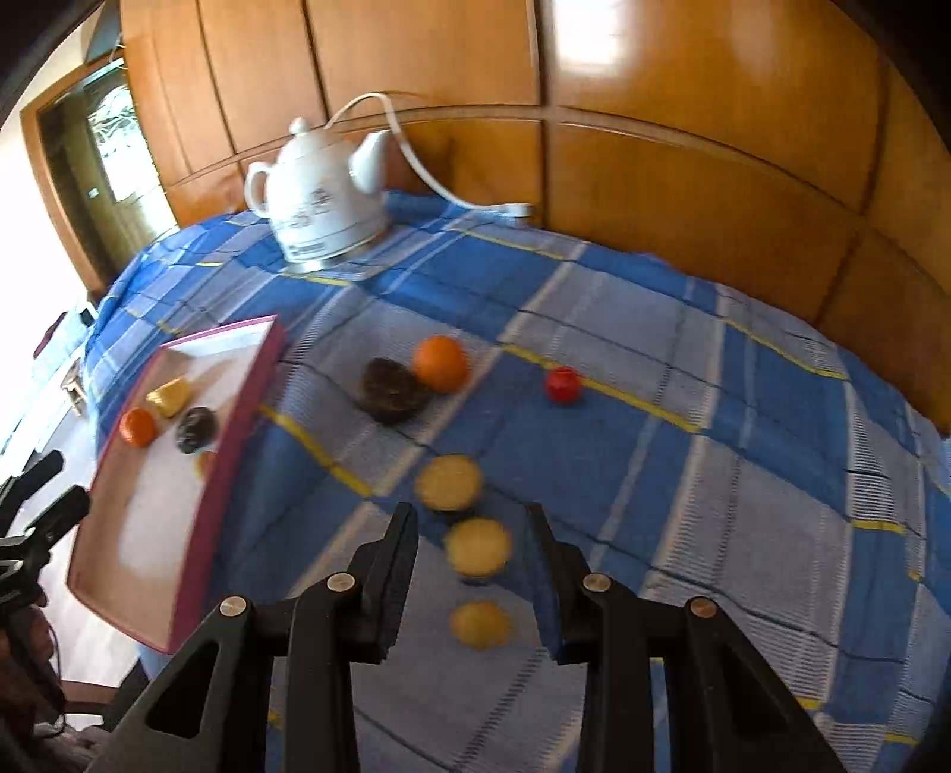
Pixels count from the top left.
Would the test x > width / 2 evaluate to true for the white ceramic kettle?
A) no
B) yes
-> A)
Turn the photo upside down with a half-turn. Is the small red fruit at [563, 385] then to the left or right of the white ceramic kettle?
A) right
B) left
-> B)
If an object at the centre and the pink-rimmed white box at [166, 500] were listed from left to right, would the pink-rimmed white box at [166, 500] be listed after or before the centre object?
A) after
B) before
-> B)
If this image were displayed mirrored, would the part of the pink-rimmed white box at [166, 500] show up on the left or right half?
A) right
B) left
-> A)
